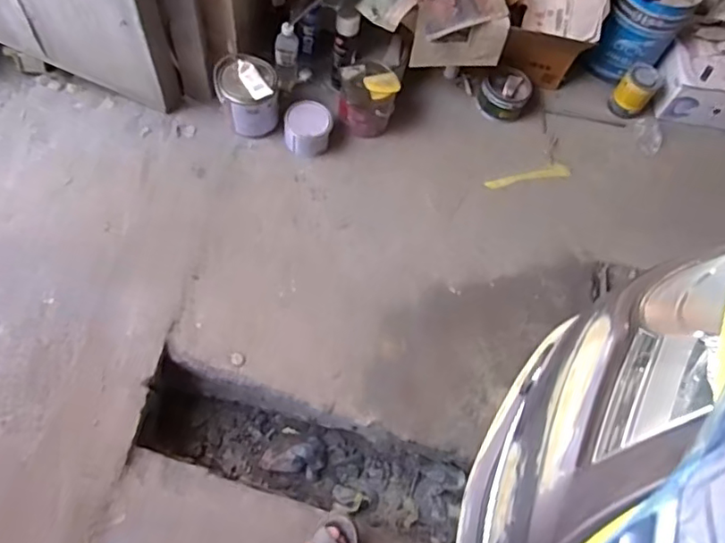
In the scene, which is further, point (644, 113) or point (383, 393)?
point (644, 113)

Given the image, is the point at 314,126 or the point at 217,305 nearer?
the point at 217,305

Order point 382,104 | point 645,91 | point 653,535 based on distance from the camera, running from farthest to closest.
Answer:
point 645,91
point 382,104
point 653,535

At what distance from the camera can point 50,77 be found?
6.460 feet

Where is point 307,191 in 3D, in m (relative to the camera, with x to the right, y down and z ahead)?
(-0.161, -0.237, 1.705)

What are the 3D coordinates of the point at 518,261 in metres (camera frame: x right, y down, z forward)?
(0.461, -0.030, 1.673)

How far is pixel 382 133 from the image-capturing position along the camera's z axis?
1.828 metres

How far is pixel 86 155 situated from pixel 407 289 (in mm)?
1045

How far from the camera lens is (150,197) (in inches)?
65.87

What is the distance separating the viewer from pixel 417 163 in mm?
1773

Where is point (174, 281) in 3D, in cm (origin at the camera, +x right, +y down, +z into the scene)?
(-49.4, 2.7, 153.0)

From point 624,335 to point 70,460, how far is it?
1185mm

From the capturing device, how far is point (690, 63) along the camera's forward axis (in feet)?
6.308

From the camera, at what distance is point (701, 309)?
2.706ft

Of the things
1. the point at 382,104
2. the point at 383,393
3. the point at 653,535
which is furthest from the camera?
the point at 382,104

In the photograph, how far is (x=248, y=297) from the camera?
1549 millimetres

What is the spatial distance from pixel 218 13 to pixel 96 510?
4.154 ft

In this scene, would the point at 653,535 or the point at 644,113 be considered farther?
the point at 644,113

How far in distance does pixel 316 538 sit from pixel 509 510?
1.768ft

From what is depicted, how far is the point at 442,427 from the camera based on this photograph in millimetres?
1429

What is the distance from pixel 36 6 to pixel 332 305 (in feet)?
3.737

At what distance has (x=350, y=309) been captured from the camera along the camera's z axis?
5.059ft

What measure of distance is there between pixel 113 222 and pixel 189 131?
35.8 centimetres
